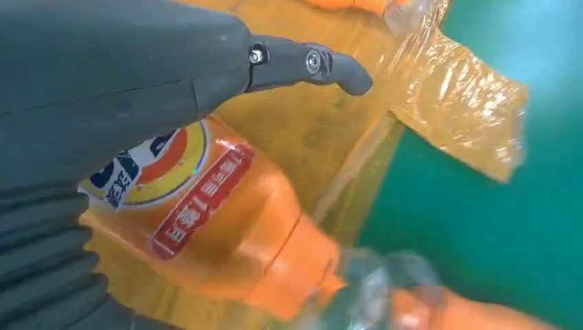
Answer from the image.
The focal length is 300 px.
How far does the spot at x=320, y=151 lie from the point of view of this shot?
about 21.2 cm
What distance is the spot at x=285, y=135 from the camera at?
about 21.5 cm
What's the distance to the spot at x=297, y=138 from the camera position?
about 21.5 cm
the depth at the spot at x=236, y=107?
about 21.8 cm
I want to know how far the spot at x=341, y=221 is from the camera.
about 20.2 cm
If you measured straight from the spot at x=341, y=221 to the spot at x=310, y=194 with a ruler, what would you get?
about 2.8 cm
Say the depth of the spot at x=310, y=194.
about 20.6 cm
